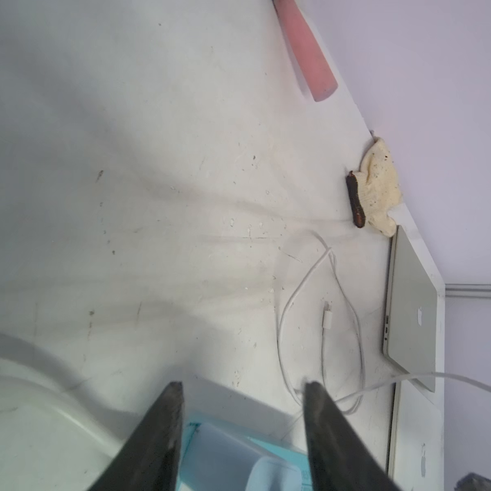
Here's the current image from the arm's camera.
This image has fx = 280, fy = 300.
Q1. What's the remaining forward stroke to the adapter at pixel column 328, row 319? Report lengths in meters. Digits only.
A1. 0.171

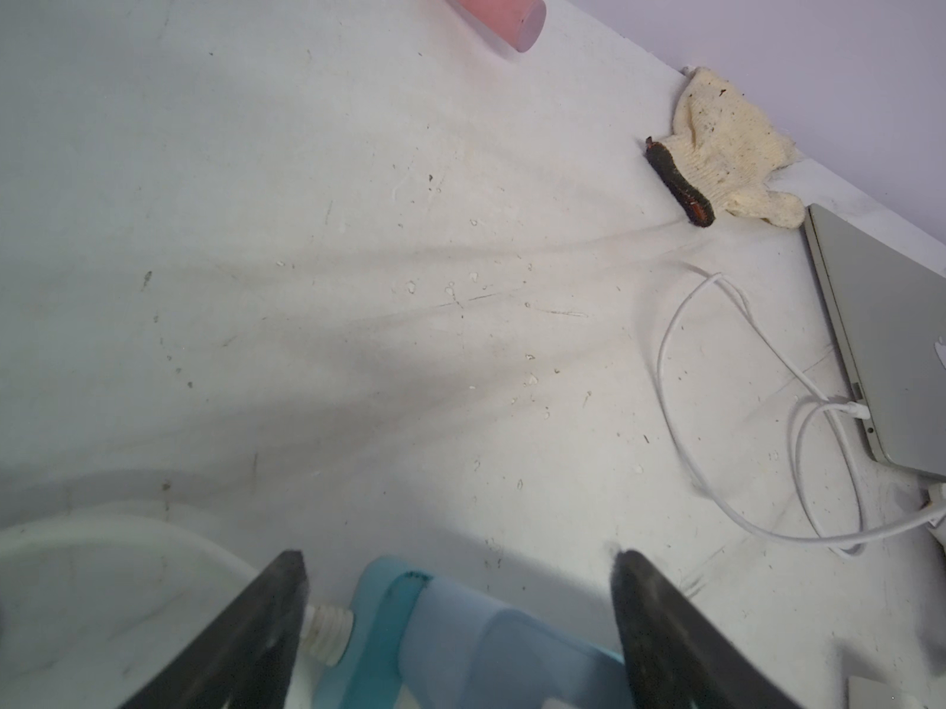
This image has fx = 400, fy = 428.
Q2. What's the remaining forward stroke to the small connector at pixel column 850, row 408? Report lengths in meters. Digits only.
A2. 0.172

